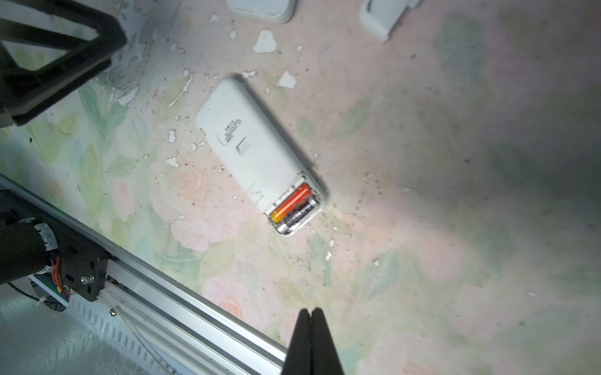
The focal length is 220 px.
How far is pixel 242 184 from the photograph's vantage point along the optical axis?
0.195m

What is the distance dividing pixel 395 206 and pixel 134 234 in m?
0.289

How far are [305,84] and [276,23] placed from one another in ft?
0.167

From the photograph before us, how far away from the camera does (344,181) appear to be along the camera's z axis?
0.600 ft

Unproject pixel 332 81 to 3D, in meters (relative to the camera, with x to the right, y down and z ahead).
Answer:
(0.027, -0.079, 0.177)

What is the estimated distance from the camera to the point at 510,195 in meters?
0.149

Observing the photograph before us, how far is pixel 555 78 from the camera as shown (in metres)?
0.136

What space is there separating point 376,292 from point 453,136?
13.3 centimetres

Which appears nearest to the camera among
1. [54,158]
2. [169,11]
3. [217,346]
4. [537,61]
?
[537,61]

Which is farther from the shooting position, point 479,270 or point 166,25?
point 166,25

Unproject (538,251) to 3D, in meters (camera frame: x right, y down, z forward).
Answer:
(0.171, 0.042, 0.147)

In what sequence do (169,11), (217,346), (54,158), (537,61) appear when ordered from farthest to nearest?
(54,158)
(217,346)
(169,11)
(537,61)

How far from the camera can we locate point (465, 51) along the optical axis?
5.85 inches

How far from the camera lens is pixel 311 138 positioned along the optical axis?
18.7cm

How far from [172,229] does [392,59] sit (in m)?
0.260

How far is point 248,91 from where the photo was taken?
0.200m

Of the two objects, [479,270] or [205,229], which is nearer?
[479,270]

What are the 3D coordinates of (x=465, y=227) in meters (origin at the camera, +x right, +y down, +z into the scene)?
(0.126, 0.028, 0.159)

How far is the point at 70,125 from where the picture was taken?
27.2 centimetres

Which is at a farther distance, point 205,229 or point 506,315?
point 205,229

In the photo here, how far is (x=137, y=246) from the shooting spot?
264 millimetres

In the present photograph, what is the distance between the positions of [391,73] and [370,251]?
0.435ft

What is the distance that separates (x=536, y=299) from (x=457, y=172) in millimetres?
105
